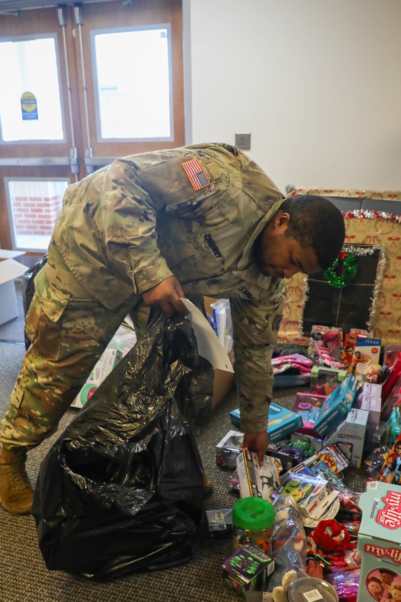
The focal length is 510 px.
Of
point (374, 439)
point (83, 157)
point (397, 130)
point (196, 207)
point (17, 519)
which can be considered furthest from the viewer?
point (83, 157)

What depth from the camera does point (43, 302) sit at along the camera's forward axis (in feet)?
4.64

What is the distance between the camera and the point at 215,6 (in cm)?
301

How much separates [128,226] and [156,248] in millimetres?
79

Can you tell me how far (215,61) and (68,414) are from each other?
7.28ft

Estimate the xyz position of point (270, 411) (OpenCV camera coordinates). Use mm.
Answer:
(268, 427, 1937)

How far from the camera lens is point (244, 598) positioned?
1.25 m

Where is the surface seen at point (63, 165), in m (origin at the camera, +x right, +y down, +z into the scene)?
(-0.99, -0.97, 3.72)

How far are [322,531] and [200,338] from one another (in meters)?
0.61

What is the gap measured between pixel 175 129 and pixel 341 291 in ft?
5.15

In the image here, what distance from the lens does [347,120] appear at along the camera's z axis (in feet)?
9.64

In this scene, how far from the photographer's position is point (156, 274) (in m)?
1.12

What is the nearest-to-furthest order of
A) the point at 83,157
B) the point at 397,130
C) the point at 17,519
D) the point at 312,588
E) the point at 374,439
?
the point at 312,588 → the point at 17,519 → the point at 374,439 → the point at 397,130 → the point at 83,157

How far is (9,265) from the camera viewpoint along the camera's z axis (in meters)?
3.04

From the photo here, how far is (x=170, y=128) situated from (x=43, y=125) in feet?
3.17

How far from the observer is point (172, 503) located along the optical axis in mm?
1285

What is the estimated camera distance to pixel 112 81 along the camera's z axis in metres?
3.44

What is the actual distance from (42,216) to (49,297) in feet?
8.95

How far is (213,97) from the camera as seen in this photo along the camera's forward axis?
316cm

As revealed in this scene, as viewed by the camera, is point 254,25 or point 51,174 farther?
point 51,174

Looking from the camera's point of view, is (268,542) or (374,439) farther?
(374,439)

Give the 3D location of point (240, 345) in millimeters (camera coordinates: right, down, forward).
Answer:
(117, 130, 1476)
